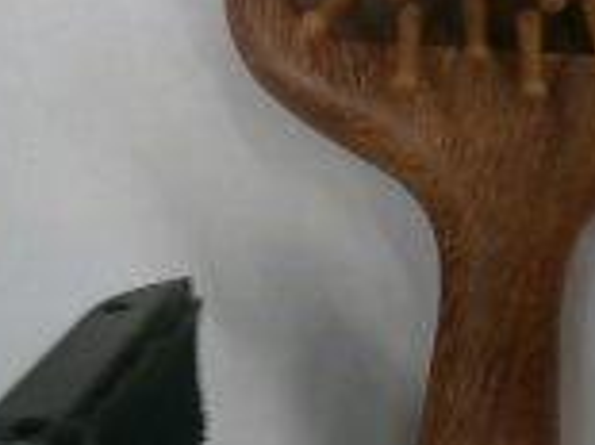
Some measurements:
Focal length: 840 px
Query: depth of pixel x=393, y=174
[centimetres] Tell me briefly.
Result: About 11.5 centimetres from the camera.
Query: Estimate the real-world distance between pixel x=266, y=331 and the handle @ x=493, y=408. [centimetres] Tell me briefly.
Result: They're about 3.7 centimetres apart.
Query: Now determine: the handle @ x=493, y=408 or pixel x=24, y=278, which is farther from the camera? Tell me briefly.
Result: Pixel x=24, y=278 sits farther back.
